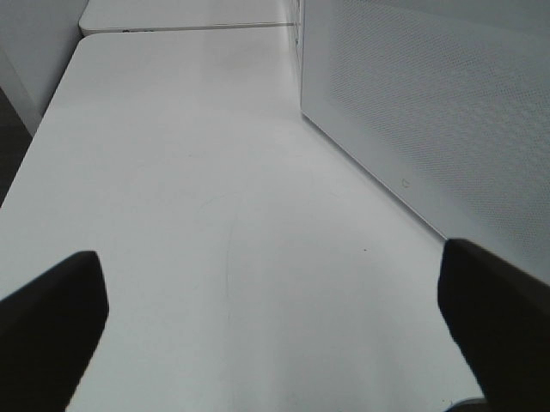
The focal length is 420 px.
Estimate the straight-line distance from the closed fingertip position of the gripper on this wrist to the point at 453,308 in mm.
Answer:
49

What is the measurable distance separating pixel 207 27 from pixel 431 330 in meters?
0.587

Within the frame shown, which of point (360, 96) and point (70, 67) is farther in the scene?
point (70, 67)

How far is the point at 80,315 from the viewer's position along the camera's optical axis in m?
0.107

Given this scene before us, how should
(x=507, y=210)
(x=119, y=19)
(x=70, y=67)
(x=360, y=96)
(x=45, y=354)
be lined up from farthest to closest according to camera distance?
(x=119, y=19)
(x=70, y=67)
(x=360, y=96)
(x=507, y=210)
(x=45, y=354)

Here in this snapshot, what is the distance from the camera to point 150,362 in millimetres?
352

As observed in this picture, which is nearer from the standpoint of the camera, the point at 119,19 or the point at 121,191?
the point at 121,191

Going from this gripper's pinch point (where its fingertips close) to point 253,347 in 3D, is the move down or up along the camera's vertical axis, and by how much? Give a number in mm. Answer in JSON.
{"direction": "down", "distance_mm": 102}

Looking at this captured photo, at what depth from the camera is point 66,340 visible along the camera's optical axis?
0.101 m

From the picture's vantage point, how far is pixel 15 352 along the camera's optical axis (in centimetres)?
8.2

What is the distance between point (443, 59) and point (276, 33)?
42.5cm

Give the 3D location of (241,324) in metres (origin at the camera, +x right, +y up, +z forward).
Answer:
(-0.028, -0.120, 0.371)

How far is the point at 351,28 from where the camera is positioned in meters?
0.397

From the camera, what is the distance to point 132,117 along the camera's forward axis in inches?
22.41

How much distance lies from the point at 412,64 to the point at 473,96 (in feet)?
0.202

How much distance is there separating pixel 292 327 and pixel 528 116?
241 millimetres

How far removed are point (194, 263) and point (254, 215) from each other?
0.265ft

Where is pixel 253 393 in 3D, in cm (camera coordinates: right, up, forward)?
(-1.5, -16.1, 33.3)

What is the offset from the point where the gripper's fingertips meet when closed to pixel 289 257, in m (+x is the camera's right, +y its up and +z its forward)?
(0.015, -0.037, 0.294)

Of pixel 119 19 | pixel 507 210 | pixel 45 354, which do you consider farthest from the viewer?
pixel 119 19

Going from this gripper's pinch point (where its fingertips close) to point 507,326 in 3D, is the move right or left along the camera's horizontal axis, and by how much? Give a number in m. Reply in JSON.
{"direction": "right", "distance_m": 0.051}

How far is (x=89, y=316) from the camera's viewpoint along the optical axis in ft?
0.367

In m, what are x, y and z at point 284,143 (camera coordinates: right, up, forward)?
(0.013, 0.054, 0.523)

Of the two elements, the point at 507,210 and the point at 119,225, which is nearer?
the point at 507,210

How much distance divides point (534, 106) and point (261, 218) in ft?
0.863

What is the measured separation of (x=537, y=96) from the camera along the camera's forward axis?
27.1cm

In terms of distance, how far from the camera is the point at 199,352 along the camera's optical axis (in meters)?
0.356
